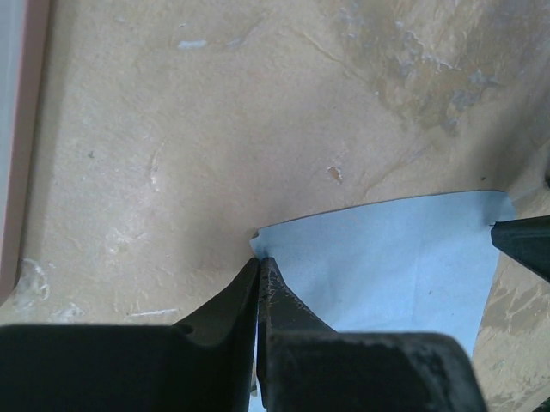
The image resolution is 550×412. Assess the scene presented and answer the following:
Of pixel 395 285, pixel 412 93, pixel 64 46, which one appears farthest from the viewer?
pixel 395 285

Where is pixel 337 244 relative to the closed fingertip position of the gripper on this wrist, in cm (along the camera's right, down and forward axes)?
(3.5, -0.9, 0.7)

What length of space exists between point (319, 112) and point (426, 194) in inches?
2.57

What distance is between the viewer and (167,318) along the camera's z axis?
156mm

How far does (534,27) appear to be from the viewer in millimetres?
131

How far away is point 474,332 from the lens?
0.653 ft

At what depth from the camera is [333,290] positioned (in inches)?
6.52

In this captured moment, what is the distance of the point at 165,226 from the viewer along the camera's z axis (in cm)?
13.7

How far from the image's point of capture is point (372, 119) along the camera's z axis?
5.30 inches

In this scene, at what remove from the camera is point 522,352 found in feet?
0.706

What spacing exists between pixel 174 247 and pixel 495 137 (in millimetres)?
149

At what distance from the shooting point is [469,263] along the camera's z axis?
17.5 cm

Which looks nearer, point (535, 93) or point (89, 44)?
point (89, 44)

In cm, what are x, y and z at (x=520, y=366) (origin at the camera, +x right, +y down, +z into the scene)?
(16.1, 10.5, 22.1)

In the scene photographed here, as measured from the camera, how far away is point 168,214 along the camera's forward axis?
0.135m

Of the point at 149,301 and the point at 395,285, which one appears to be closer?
the point at 149,301

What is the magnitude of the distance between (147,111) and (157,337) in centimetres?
10.5

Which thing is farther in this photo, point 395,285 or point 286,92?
point 395,285

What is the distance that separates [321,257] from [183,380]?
0.122 metres

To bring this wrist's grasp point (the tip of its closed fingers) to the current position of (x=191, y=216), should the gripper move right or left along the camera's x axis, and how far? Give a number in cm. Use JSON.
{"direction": "left", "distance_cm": 2.8}

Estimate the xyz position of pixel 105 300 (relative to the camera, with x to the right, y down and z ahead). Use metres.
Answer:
(-0.077, 0.040, 0.146)

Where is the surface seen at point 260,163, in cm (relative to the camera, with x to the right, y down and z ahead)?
(-0.7, -1.8, 13.4)

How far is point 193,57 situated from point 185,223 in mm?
64

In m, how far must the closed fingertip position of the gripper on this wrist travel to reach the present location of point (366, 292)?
0.060

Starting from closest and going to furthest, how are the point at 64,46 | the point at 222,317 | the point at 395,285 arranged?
the point at 222,317
the point at 64,46
the point at 395,285

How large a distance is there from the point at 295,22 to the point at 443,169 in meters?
0.090

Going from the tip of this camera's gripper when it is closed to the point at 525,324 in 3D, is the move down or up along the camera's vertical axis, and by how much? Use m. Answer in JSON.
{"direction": "down", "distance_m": 0.046}
